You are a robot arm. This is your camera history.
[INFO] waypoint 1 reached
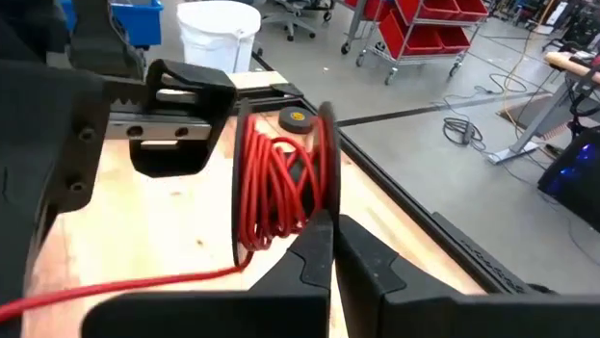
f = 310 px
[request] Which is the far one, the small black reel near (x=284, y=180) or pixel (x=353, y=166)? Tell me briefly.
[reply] Looks like pixel (x=353, y=166).
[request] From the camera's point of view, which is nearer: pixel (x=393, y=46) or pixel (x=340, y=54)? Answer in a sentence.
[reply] The closer one is pixel (x=393, y=46).
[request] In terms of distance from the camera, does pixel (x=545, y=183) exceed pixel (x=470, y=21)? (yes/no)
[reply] No.
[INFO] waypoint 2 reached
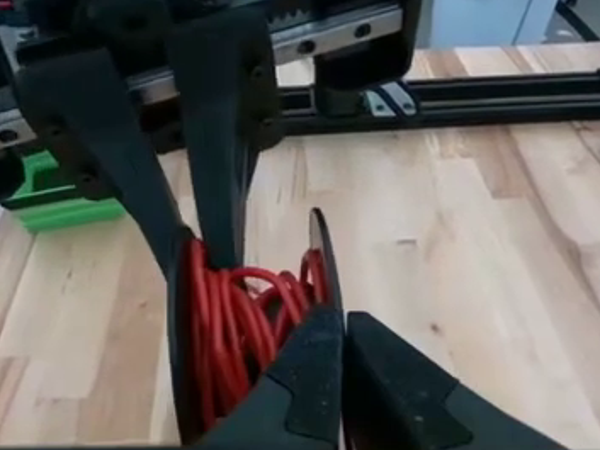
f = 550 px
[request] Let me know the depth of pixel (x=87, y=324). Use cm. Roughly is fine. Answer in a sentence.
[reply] It's about 44 cm away.
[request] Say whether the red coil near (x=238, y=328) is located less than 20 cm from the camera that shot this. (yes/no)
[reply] Yes.
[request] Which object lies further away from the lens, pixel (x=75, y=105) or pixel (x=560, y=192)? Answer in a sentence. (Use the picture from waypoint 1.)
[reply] Pixel (x=560, y=192) is deeper.
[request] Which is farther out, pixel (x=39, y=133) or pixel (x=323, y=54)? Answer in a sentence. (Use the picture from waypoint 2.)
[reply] Pixel (x=323, y=54) lies farther out.
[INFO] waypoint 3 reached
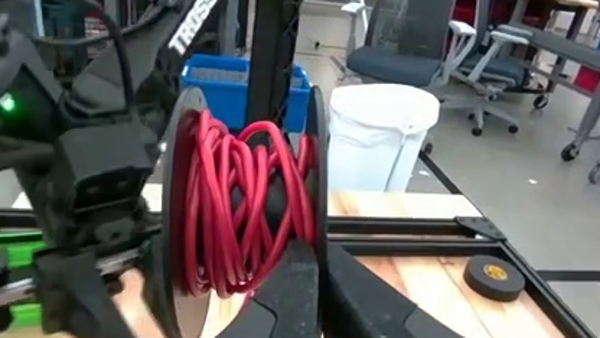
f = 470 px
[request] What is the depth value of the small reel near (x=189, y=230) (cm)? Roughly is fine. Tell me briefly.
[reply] 12 cm.
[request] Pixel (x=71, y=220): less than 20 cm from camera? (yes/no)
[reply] No.
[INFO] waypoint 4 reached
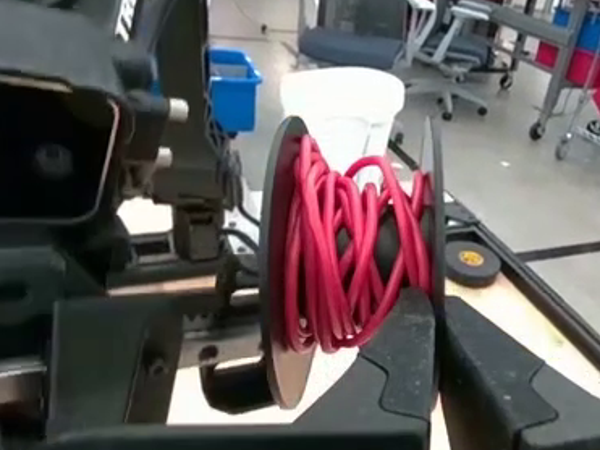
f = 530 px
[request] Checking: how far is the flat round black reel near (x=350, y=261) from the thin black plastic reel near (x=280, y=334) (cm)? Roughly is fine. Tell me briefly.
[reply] Somewhere around 2 cm.
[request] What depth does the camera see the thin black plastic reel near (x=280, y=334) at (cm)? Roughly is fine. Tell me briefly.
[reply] Approximately 12 cm.
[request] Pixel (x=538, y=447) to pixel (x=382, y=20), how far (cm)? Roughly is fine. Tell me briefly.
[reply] Roughly 306 cm in a straight line.
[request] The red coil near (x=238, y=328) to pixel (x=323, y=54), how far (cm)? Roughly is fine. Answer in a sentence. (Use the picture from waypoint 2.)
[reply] They're about 11 cm apart.
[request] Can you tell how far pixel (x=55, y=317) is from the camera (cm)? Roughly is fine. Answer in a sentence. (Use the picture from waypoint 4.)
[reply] It's about 12 cm away.
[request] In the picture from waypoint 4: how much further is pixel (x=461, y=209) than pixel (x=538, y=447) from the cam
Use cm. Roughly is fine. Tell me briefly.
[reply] Around 69 cm deeper.
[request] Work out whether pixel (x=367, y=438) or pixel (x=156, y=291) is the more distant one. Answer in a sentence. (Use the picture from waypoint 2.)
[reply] The farther one is pixel (x=156, y=291).
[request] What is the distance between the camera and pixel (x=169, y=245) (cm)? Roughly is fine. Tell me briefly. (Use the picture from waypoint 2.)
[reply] 14 cm, roughly.
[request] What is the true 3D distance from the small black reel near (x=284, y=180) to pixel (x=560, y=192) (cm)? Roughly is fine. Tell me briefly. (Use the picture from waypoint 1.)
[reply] About 252 cm, straight-line.
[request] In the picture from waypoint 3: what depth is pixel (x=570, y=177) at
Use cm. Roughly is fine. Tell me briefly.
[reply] Estimated at 302 cm.
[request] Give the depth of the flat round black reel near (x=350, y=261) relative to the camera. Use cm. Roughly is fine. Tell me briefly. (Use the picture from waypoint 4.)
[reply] Somewhere near 12 cm.
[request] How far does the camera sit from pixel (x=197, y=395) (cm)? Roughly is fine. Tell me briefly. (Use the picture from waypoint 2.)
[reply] Estimated at 12 cm.
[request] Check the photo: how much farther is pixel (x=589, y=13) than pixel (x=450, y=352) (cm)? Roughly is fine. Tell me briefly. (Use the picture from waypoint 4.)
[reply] 287 cm behind.
